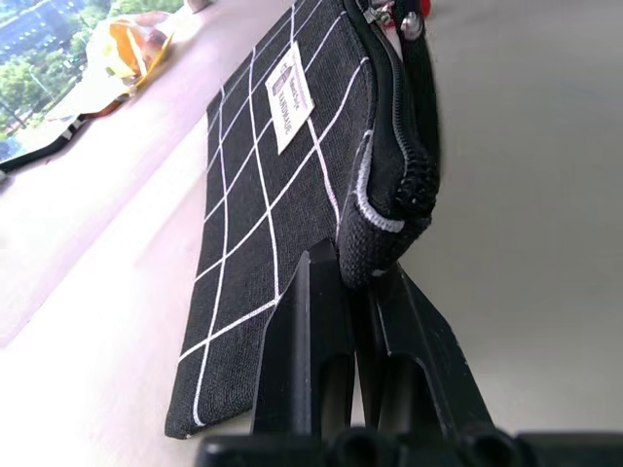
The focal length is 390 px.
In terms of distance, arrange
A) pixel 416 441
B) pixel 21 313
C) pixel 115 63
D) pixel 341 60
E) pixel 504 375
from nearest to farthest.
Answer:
1. pixel 416 441
2. pixel 504 375
3. pixel 341 60
4. pixel 21 313
5. pixel 115 63

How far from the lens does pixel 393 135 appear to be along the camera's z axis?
0.075 meters

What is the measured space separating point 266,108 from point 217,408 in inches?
5.27

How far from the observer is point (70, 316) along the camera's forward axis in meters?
0.203

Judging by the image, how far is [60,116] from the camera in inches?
18.61

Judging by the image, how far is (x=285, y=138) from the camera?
0.158 m

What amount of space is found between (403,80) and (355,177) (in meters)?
0.037

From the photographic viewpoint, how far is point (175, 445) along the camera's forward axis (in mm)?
132

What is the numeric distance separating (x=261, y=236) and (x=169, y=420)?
0.249ft

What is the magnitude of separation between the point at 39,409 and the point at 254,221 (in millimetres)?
126

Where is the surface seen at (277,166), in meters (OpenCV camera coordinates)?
(-0.014, -0.028, 0.158)

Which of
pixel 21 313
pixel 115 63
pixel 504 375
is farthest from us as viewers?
pixel 115 63

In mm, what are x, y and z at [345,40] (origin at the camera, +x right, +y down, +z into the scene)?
(12, -66, 130)

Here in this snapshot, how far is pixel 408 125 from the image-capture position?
0.077 m

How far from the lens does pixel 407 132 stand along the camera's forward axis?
7.5 centimetres

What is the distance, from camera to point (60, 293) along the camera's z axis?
223mm

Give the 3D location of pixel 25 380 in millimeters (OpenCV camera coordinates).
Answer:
(-138, 72, 182)

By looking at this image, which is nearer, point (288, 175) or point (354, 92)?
point (354, 92)

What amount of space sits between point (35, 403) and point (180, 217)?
0.114 m

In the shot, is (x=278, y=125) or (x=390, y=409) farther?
(x=278, y=125)

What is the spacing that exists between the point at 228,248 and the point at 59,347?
10.4cm

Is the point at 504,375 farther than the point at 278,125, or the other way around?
the point at 278,125

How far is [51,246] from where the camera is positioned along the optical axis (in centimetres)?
27.0
